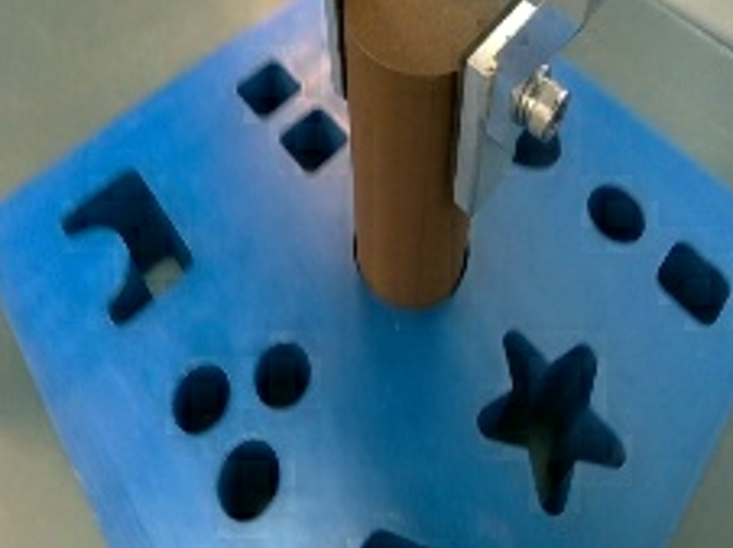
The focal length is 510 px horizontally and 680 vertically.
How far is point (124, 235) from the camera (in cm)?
22.3
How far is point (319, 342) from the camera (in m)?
0.174
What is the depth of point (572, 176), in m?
0.210
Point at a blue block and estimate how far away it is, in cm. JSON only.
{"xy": [251, 432], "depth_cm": 16.0}
